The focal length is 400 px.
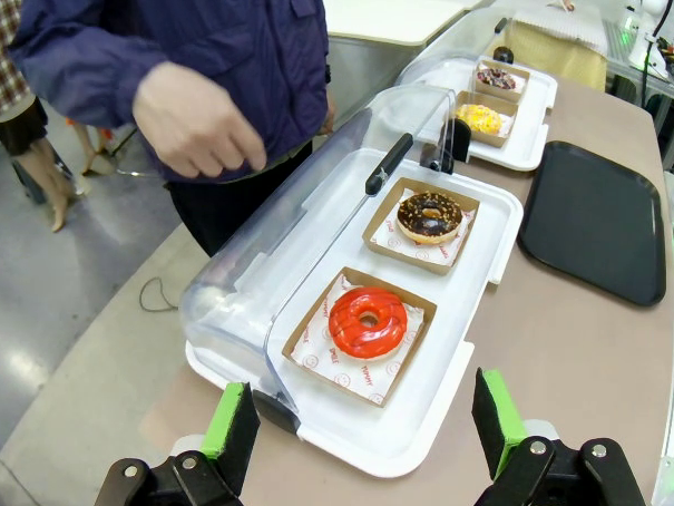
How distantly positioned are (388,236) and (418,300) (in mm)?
131

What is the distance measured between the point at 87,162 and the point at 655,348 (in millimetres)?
2979

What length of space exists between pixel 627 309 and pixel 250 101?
2.209 feet

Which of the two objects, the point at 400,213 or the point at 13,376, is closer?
the point at 400,213

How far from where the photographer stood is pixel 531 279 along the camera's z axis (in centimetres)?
51.8

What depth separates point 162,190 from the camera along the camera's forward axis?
2.169 meters

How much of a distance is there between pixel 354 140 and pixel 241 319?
0.252m

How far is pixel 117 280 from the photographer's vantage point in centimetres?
176.5

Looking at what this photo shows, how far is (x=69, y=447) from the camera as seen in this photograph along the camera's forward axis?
1.200 metres

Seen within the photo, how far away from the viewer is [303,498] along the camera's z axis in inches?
14.23

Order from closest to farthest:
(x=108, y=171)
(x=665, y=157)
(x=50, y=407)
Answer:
(x=50, y=407)
(x=665, y=157)
(x=108, y=171)

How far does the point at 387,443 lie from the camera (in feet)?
1.279

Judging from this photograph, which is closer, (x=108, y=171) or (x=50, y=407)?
(x=50, y=407)

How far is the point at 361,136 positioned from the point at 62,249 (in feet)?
7.178

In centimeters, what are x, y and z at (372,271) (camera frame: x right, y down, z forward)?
(4.8, 2.5, 54.3)

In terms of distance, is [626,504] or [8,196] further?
[8,196]

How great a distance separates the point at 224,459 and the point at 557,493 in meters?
0.092

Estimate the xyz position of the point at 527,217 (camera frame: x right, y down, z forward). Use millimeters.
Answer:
(298, -56, 584)

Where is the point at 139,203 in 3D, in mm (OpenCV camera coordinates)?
(-1126, -290, 2116)

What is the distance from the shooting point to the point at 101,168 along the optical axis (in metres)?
2.367

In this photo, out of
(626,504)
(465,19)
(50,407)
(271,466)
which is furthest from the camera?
(50,407)

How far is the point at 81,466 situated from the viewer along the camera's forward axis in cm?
115.2

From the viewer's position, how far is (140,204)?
211.4cm
